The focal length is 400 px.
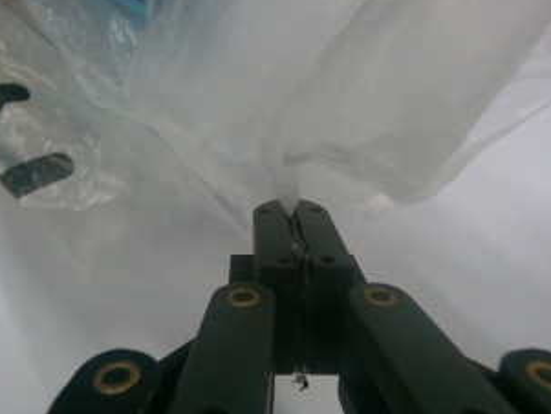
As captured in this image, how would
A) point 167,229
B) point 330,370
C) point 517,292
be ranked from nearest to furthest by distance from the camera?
point 330,370 → point 517,292 → point 167,229

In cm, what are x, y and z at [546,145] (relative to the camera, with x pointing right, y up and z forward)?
(11.1, 2.5, 17.0)

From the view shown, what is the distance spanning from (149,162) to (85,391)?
13.8 centimetres

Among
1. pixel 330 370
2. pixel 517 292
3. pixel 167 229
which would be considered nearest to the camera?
pixel 330 370

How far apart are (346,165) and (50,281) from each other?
0.127m

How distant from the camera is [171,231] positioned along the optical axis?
0.164 metres

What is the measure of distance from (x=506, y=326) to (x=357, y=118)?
0.088 metres

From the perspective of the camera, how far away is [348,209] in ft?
0.514

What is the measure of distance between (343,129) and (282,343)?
0.097 m

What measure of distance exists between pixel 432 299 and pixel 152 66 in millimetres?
153

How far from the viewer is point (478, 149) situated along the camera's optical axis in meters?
0.165

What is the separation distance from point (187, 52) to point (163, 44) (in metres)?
0.013

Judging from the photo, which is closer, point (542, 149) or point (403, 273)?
point (403, 273)

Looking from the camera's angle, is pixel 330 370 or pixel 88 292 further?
pixel 88 292

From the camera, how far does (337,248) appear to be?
0.279 ft

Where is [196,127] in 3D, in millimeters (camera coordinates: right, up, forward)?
(-35, 35, 174)

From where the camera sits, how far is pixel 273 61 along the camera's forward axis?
0.168 meters

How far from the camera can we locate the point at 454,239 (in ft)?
0.488

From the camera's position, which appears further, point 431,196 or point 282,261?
point 431,196

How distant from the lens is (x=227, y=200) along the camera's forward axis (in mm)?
169

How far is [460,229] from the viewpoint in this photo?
15.0cm

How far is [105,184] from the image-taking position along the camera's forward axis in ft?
0.561

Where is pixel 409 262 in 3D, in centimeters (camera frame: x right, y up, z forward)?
(4.8, -2.0, 14.5)
